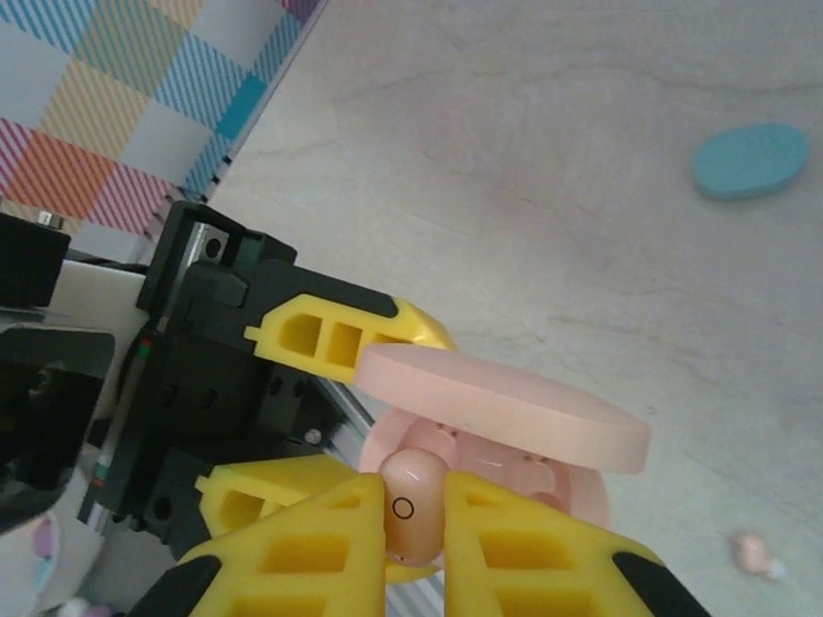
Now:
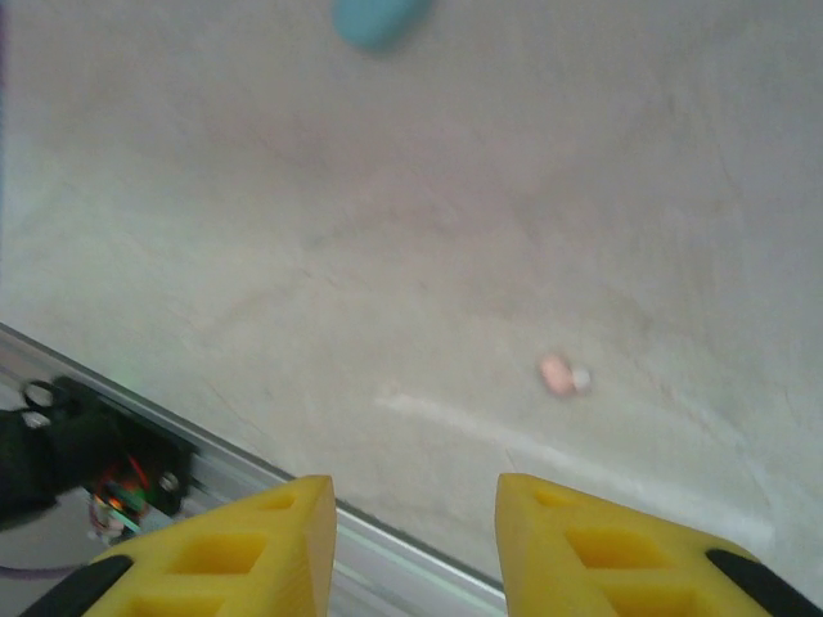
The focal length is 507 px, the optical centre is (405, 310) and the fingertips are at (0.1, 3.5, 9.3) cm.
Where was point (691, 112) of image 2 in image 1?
out of view
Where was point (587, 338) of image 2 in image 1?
[795, 539]
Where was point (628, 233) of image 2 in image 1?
out of view
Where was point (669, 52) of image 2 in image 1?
out of view
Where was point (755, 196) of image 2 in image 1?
out of view
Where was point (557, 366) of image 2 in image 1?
[755, 545]
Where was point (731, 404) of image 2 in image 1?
out of view
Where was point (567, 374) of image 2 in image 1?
[766, 558]
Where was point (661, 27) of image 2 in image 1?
out of view
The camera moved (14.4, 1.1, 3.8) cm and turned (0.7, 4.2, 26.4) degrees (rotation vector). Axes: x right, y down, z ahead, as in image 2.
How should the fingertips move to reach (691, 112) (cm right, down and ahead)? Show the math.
In image 1: out of view, so can't triangulate
Depth ≈ 24.0 cm
Right of the camera ≈ 13.7 cm
Down from the camera ≈ -9.5 cm
From the fingertips = (right, down, depth) − fingertips = (13.7, -9.5, 24.0) − (0.1, 3.5, 9.3) = (13.6, -13.0, 14.7) cm
Would the fingertips close on that exact spot? no
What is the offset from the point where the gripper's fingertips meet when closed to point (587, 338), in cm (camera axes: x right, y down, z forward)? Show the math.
In image 1: (795, 539)
Lens distortion: small
Without the rotation = (795, 539) rotated by (-0.7, -4.2, -26.4) degrees = (799, 354)
Parallax in x = 799 − 587 = 212 px
Pixels from centre = 799 − 405 = 394 px
Depth = (focal length × move right − pixels from centre × move ahead) / parallax = (507 × 14.4 − 394 × 3.8) / 212 = (7300.8 − 1497.2) / 212 = 5803.6 / 212 = 27.4 cm
Right of the camera = (x − centre x) × depth / focal length = (587 − 405) × 27.4 / 507 = 9.8 cm
Down from the camera = (y − centre y) × depth / focal length = (338 − 310) × 27.4 / 507 = 1.5 cm
From the fingertips = (right, down, depth) − fingertips = (9.8, 1.5, 27.4) − (0.1, 3.5, 9.3) = (9.7, -2.0, 18.1) cm
Would the fingertips close on that exact spot? no
